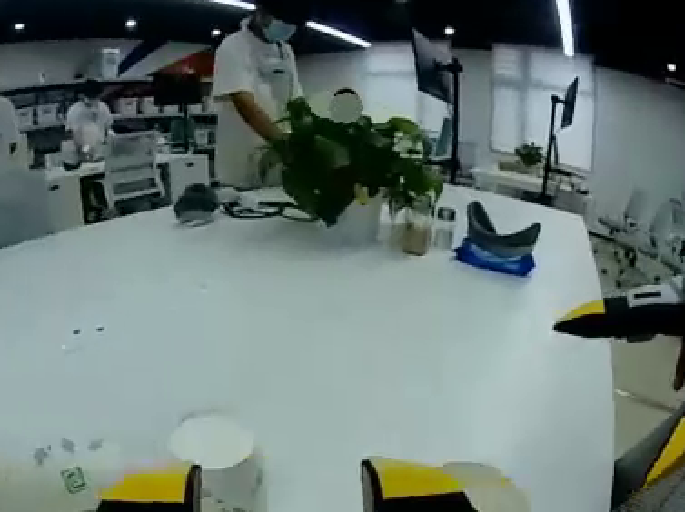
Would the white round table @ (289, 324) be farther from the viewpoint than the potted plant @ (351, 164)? no
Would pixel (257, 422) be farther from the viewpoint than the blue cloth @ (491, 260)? no
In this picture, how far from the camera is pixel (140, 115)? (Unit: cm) It's 460.3cm away.
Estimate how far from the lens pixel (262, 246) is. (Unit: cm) 80.1cm or so.
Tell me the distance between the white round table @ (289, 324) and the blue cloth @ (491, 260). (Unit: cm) Close to 46.7cm.
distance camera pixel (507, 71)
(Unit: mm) Looks like 5004mm.
